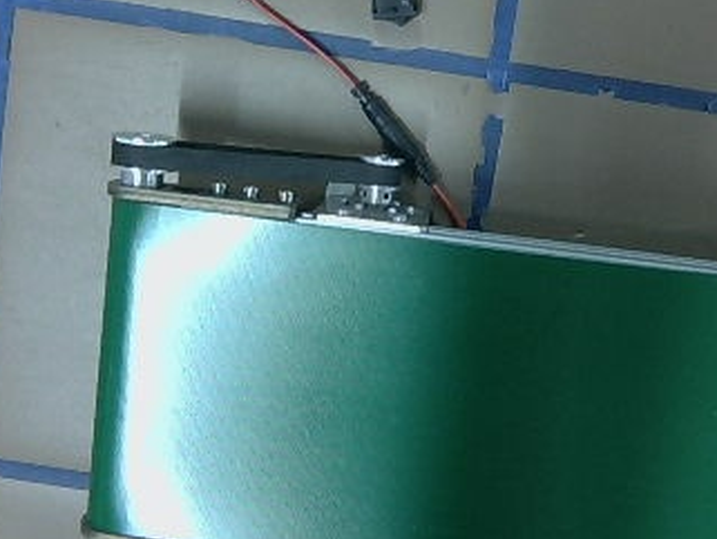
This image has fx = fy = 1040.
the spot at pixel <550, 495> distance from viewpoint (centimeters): 45.5
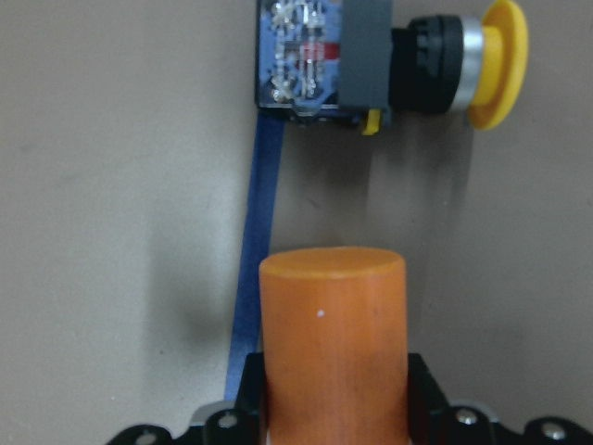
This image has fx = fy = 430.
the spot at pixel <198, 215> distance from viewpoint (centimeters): 15.8
